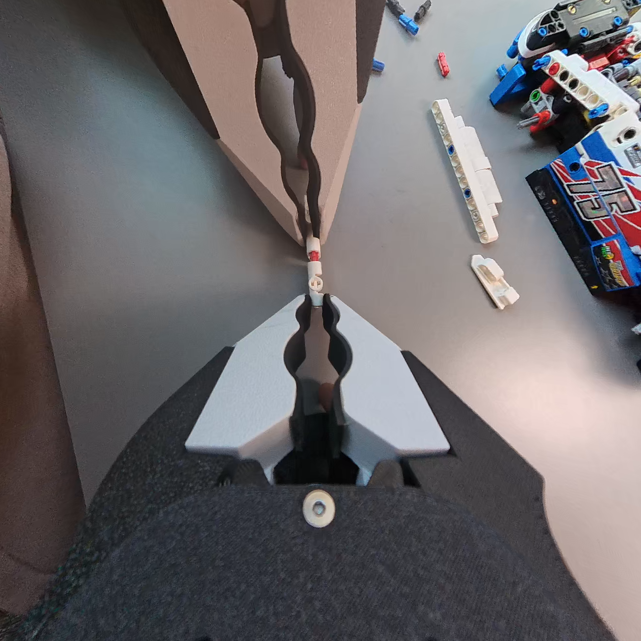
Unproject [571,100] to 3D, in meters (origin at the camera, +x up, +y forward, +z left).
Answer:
(0.142, 0.173, -0.162)

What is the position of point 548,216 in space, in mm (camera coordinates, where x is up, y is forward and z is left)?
(75, 193, -163)

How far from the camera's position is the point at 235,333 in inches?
5.83

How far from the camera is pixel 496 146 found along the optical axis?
193mm

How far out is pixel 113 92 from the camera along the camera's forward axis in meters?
0.153

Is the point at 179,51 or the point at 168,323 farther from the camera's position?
the point at 168,323

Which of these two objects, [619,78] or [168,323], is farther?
[619,78]

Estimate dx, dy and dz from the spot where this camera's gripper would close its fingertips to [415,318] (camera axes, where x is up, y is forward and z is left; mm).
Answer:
(-13, 15, -59)

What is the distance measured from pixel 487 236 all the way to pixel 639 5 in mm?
191

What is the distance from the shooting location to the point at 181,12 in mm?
87

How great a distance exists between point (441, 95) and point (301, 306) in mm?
193

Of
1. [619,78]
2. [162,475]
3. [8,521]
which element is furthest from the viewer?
[619,78]

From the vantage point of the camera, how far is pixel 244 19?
0.298 ft

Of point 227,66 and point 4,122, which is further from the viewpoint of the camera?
point 4,122

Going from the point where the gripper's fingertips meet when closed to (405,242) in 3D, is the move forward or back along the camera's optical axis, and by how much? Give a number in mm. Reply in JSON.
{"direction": "forward", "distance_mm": 20}

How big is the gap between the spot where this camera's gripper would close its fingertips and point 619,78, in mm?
249

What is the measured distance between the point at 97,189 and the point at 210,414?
0.151m

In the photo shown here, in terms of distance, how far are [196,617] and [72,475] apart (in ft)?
0.540

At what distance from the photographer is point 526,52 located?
0.566 ft

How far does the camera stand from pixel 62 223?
14.0 centimetres

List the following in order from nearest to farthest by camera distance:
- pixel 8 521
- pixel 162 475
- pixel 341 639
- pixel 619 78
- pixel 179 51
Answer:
1. pixel 341 639
2. pixel 162 475
3. pixel 179 51
4. pixel 8 521
5. pixel 619 78

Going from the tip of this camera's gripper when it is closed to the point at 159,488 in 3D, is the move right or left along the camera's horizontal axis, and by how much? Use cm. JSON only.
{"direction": "left", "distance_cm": 3.4}

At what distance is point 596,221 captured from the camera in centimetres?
17.8

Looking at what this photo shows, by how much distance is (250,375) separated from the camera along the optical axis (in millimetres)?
83

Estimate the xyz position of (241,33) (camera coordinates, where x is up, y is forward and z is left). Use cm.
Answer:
(9.9, 9.3, 2.7)

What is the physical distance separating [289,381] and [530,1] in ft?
1.159

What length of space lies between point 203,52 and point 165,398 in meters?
0.146
